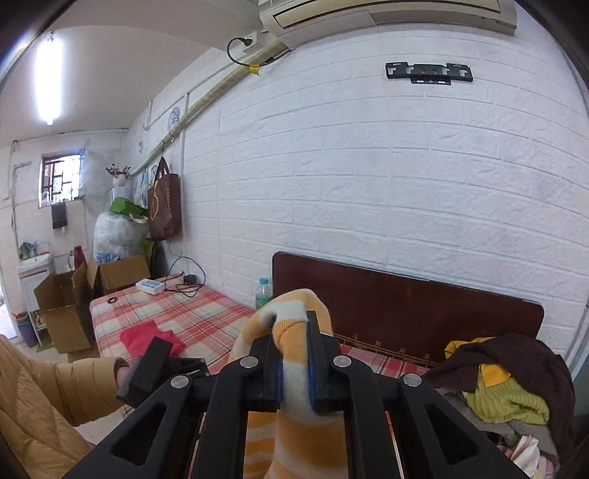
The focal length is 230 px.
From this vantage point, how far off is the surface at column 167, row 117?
About 107.9 cm from the camera.
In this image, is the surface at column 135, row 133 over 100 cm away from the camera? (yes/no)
yes
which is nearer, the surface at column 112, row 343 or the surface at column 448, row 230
The nearer one is the surface at column 448, row 230.
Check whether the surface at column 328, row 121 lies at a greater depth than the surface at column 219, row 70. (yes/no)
no
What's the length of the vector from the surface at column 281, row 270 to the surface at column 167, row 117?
125.8 cm
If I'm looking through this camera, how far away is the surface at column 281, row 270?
76.3 cm, roughly.
